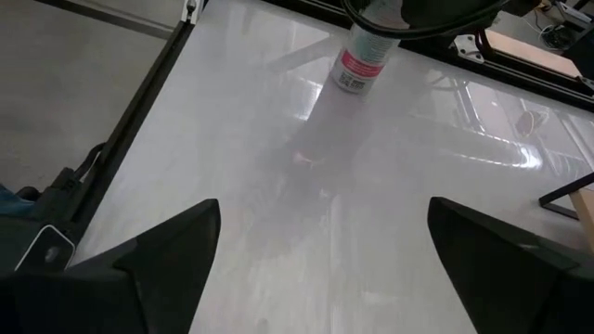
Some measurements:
(1) how far apart the spot at pixel (572,180) and the spot at pixel (305,96)
[m] Number only.
Solution: 0.40
(2) how far apart the spot at pixel (361,234) and the spot at pixel (186,236)
[m] Number only.
Solution: 0.23
(3) how far apart the spot at pixel (174,174) and the spot at pixel (405,61)
[m] Number only.
Solution: 0.39
(4) What's the depth of the spot at pixel (361,234) in this frame in m? Number only.
Solution: 0.28
(5) How far is the spot at pixel (405,61) from me, looking through this camera in m? Number only.
Solution: 0.48
